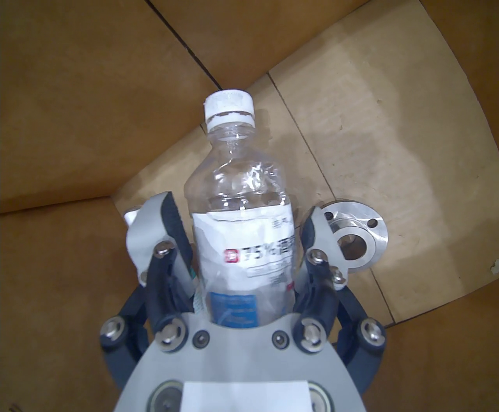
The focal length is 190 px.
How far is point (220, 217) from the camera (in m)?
0.104
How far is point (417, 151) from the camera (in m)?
0.151
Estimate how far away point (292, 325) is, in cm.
6.1
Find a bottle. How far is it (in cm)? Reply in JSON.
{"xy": [238, 201], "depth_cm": 10.3}
